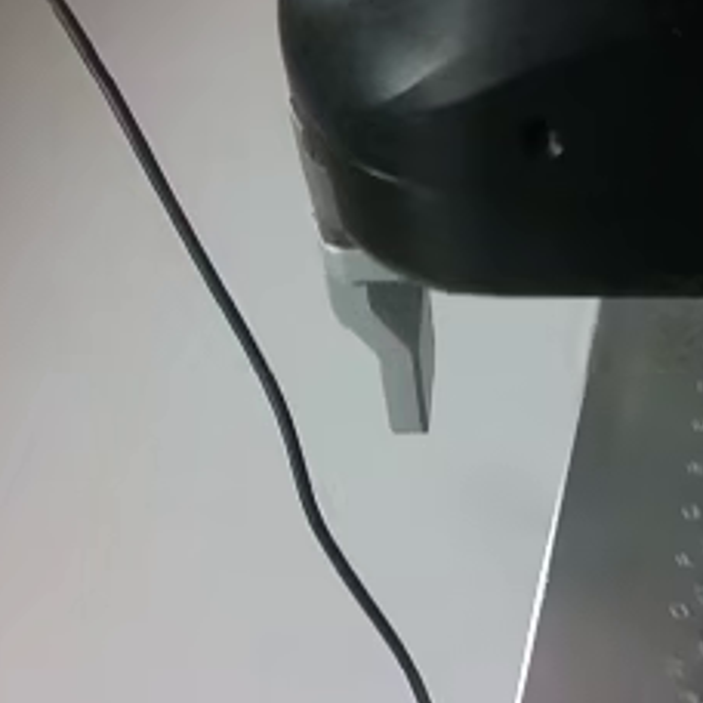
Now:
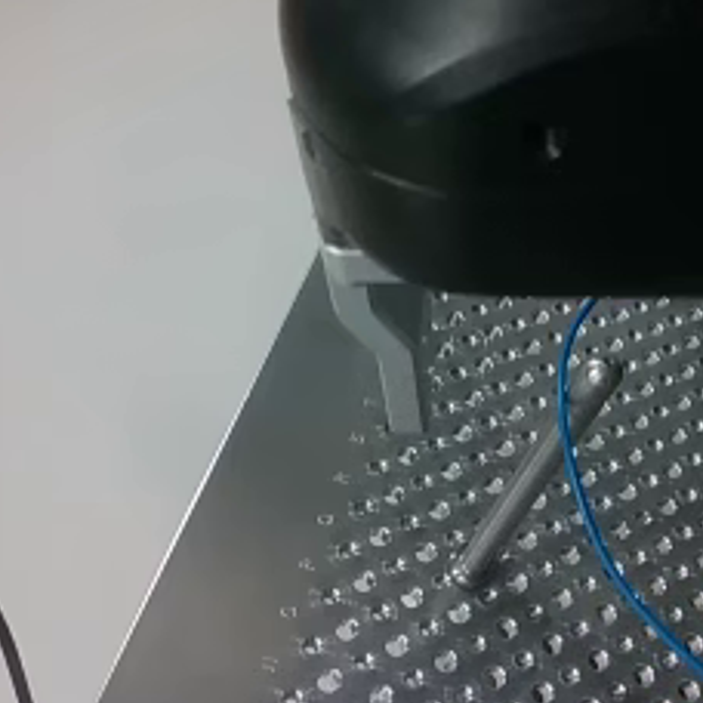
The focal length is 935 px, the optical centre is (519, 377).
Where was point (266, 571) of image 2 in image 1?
[646, 575]
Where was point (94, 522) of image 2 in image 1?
[468, 549]
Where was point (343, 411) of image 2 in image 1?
[680, 402]
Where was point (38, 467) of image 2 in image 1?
[406, 504]
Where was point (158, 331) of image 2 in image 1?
[483, 358]
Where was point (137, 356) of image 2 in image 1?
[469, 385]
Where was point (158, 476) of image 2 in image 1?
[517, 496]
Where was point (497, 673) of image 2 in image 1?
out of view
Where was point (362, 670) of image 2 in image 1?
out of view
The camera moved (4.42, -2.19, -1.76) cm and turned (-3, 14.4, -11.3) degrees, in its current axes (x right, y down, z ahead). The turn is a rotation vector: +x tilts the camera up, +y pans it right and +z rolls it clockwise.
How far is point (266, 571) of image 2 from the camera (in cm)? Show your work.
Same point in image 1: (646, 575)
Lens distortion: small
Without the rotation = (646, 575) rotated by (3, -14.4, 11.3) degrees = (375, 523)
Parallax in x = 375 - 266 = 109 px
Pixels from centre = 375 - 519 = -144 px
Depth = (focal length * move right - pixels from centre * move ahead) / parallax = (935 * 4.42 - (-144) * (-1.76)) / 109 = (4132.7 - 253.44) / 109 = 3879.26 / 109 = 35.6 cm
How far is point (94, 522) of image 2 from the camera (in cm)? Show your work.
Same point in image 1: (468, 549)
Lens distortion: small
Without the rotation = (468, 549) rotated by (3, -14.4, 11.3) degrees = (197, 469)
Parallax in x = 197 - 94 = 103 px
Pixels from centre = 197 - 519 = -322 px
Depth = (focal length * move right - pixels from centre * move ahead) / parallax = (935 * 4.42 - (-322) * (-1.76)) / 103 = (4132.7 - 566.72) / 103 = 3565.98 / 103 = 34.6 cm
